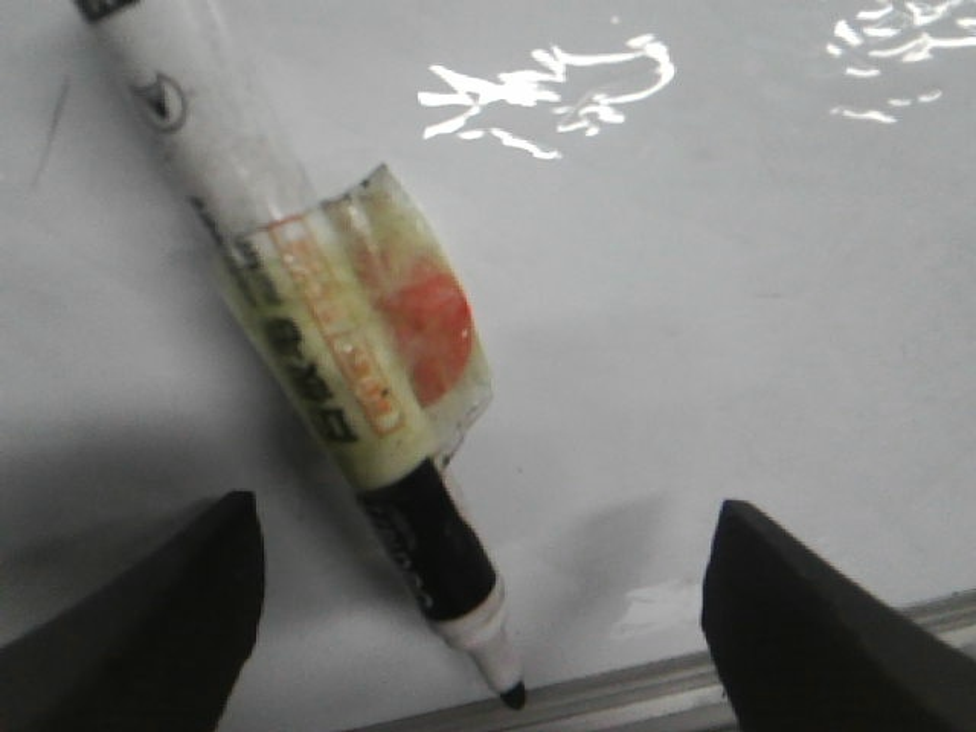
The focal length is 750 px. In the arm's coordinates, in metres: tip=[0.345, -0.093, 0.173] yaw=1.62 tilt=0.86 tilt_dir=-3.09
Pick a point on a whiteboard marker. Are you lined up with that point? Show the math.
Whiteboard marker: pixel (343, 293)
Going straight down, the gripper lands at: (485, 557)
Error right in the image ≈ -0.021 m
Error up in the image ≈ 0.027 m
Image right, in the arm's axes = (cos(yaw), sin(yaw)) = (cos(1.62), sin(1.62)) = (-0.049, 0.999)
Image up, in the arm's axes = (-sin(yaw), cos(yaw)) = (-0.999, -0.049)
Move = error right × image right + error up × image up = -0.021 × (-0.049, 0.999) + 0.027 × (-0.999, -0.049) = (-0.026, -0.022) m
Goal = tip + move = (0.345, -0.093) + (-0.026, -0.022) = (0.319, -0.115) m
Distance to move = √((-0.026)² + (-0.022)²) = 0.034 m
Lined up (within 0.02 m)? 0.034 ≥ 0.02, so no
